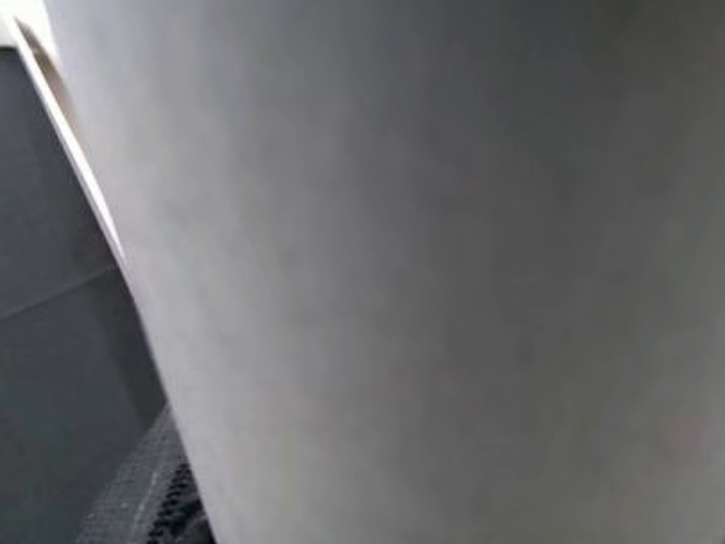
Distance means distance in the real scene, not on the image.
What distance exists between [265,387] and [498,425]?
1.6cm

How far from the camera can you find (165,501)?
0.216ft

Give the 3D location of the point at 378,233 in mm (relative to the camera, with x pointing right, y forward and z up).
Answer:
(1, 42, 2)

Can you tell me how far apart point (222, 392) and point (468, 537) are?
0.069ft

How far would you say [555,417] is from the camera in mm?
48

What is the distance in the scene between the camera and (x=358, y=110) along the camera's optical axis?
3.9 centimetres

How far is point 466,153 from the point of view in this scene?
0.039 m

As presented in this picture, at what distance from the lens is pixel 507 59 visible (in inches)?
1.45

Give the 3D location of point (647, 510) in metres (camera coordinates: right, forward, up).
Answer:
(0.021, 0.054, -0.018)

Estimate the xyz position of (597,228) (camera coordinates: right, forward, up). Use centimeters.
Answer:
(1.3, 4.1, 0.2)

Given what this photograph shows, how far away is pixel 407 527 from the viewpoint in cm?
5.4

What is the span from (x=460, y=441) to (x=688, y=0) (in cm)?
3.0

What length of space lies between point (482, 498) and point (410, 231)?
0.071 feet

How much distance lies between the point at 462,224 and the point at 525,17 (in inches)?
0.45

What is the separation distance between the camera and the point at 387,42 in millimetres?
37

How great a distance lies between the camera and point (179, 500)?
0.066 m

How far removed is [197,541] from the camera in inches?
2.53

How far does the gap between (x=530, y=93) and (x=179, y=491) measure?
0.049 m
